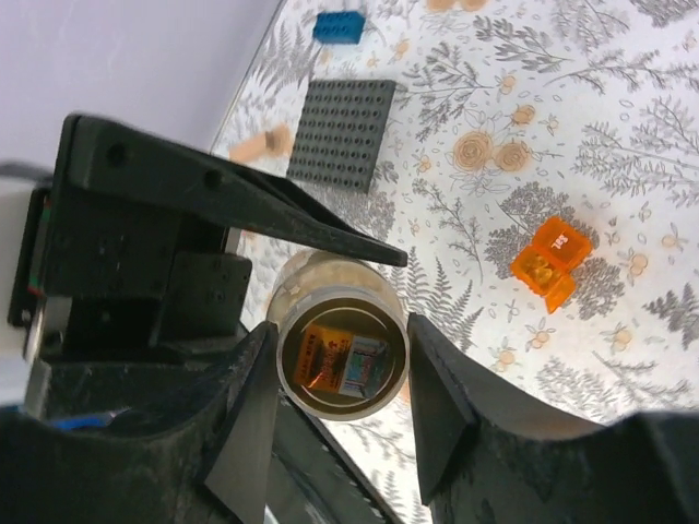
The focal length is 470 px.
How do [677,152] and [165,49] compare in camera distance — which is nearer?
[677,152]

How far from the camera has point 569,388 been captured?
1.267 ft

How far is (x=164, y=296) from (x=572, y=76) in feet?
1.282

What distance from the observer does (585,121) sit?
402 mm

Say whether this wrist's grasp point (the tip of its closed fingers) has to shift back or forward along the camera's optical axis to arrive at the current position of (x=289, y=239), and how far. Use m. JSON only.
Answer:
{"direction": "forward", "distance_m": 0.029}

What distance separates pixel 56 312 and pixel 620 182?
0.397 metres

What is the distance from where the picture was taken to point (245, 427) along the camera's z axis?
0.094 m

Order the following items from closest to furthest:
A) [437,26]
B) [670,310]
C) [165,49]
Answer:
1. [670,310]
2. [437,26]
3. [165,49]

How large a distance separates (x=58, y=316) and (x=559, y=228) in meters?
0.353

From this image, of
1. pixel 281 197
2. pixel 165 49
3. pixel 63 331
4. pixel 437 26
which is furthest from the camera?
pixel 165 49

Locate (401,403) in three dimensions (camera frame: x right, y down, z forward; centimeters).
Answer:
(5.3, 14.4, 47.9)

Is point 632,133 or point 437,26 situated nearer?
point 632,133

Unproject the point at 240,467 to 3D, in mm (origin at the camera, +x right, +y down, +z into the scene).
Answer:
(-21, 41, 92)

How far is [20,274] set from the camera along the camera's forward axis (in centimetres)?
15.4

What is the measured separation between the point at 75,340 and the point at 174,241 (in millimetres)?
50

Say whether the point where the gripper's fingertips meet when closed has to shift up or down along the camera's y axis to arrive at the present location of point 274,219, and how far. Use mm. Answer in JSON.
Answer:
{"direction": "up", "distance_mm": 35}

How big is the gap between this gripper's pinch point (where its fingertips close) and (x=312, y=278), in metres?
0.020

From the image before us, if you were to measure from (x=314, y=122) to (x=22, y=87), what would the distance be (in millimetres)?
373

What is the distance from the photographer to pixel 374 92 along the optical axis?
53.4cm

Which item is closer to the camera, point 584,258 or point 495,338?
point 584,258

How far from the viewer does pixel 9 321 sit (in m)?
0.155

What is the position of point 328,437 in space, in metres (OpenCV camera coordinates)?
(-0.024, 0.201, 0.537)

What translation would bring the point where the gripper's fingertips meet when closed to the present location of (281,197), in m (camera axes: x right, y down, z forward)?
(-0.027, -0.047, 0.049)

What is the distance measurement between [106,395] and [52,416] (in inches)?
0.65

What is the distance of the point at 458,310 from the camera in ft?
1.486

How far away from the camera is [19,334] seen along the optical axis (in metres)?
0.159

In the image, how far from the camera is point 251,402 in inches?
3.94
